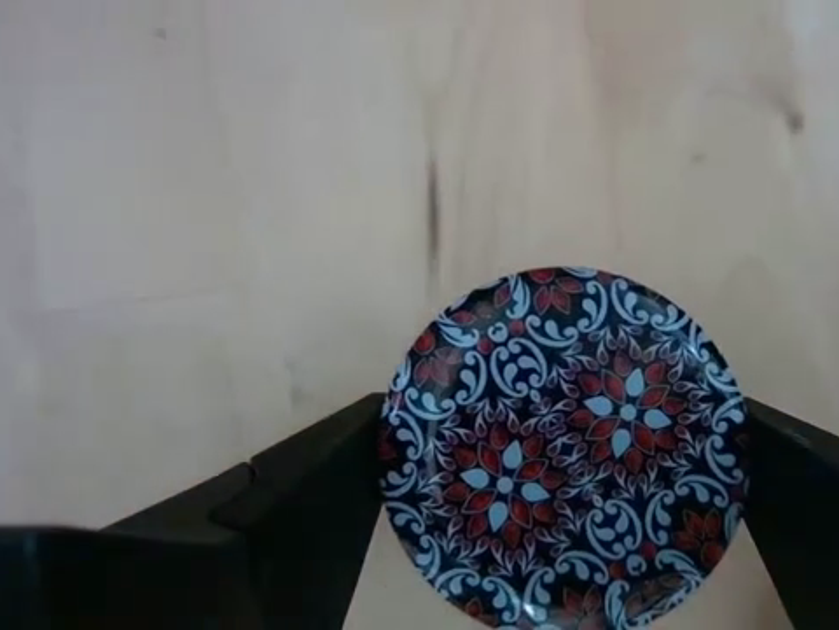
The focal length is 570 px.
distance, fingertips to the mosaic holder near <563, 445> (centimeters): 2
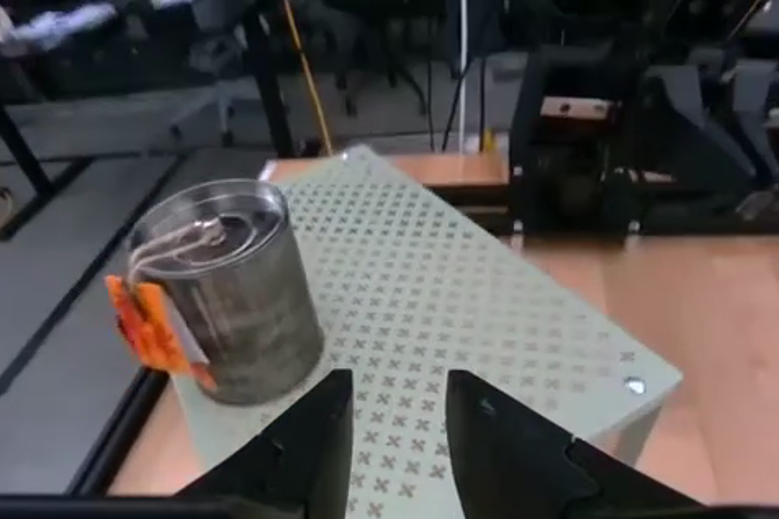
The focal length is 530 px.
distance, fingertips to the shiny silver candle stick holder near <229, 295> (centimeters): 14
